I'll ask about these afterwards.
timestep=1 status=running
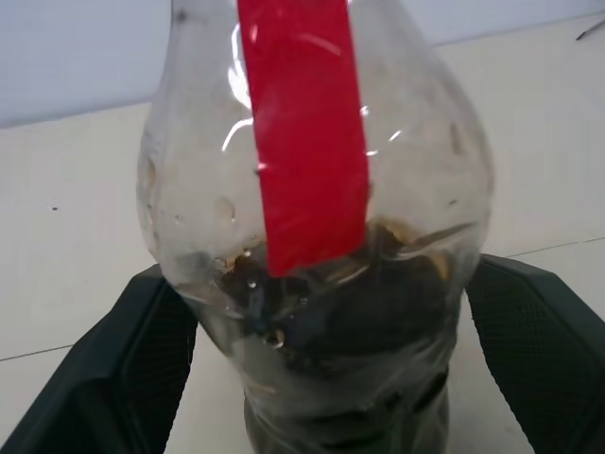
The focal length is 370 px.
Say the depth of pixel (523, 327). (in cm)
about 7.3 centimeters
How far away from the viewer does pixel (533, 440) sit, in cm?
about 7.0 centimeters
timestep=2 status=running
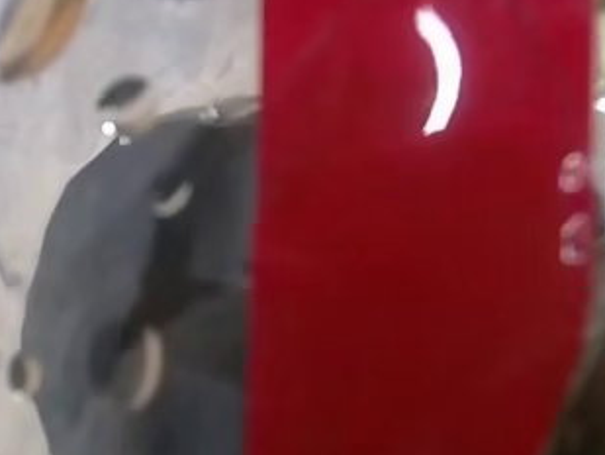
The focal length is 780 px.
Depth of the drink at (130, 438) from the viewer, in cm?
about 10.9 centimeters
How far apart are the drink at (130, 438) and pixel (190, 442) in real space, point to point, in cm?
about 1.0 centimeters
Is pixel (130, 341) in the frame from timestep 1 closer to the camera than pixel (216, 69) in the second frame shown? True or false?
true
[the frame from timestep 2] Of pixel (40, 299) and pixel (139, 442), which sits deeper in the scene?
pixel (40, 299)
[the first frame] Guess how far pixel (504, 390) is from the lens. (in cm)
about 7.9 centimeters
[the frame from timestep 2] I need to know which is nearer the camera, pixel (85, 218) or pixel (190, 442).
pixel (190, 442)
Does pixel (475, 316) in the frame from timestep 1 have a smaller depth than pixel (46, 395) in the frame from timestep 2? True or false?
true
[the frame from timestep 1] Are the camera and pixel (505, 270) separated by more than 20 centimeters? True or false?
false
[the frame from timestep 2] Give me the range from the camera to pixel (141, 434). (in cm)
about 10.8 centimeters
